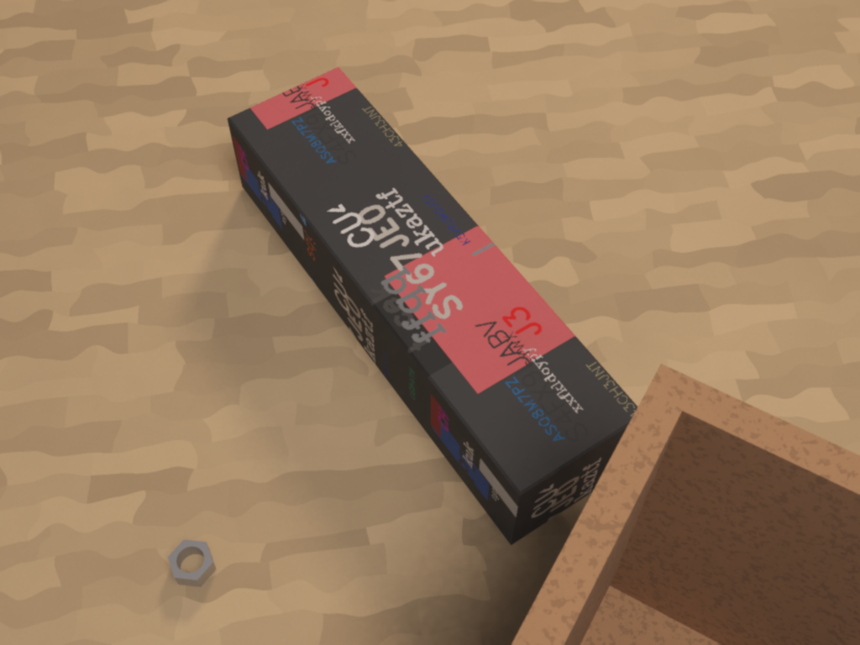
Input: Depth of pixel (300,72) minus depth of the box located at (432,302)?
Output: about 115mm
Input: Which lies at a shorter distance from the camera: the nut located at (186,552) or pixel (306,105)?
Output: the nut located at (186,552)
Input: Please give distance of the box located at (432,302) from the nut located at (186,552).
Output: about 114mm
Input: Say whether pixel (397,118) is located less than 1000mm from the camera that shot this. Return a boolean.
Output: true
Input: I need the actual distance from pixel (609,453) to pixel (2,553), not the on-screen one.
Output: about 199mm
